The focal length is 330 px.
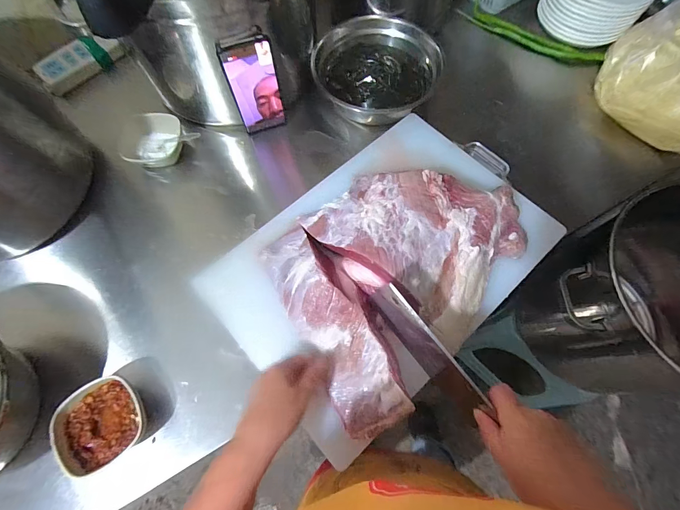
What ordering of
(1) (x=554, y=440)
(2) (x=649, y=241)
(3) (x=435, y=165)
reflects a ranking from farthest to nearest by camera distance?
(2) (x=649, y=241) → (3) (x=435, y=165) → (1) (x=554, y=440)

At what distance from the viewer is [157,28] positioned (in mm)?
472

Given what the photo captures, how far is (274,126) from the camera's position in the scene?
0.60m

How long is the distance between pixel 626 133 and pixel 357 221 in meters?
0.53

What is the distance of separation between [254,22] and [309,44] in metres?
0.11

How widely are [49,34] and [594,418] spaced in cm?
179.6

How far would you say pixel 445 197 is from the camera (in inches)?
17.72

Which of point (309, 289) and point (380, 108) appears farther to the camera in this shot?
point (380, 108)

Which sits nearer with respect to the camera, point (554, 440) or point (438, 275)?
point (554, 440)

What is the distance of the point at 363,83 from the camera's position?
1.966 feet

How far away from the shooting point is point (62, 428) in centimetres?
40.3

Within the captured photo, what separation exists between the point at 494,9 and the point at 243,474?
2.911 ft

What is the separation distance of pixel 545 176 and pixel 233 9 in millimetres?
688

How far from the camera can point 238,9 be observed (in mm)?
478

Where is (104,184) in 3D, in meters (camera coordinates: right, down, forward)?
(-0.442, -0.133, 0.620)

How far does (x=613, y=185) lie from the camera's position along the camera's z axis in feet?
2.07

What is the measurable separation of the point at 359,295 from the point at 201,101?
17.40 inches

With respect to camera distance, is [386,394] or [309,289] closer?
[386,394]

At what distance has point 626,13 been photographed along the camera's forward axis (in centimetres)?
58.1

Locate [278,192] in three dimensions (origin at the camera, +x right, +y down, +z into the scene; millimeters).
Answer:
(-133, -135, 709)

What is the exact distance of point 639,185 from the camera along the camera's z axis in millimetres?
595

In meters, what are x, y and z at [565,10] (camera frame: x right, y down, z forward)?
(0.421, -0.457, 0.617)

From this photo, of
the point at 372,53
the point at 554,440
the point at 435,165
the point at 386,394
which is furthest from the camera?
the point at 372,53
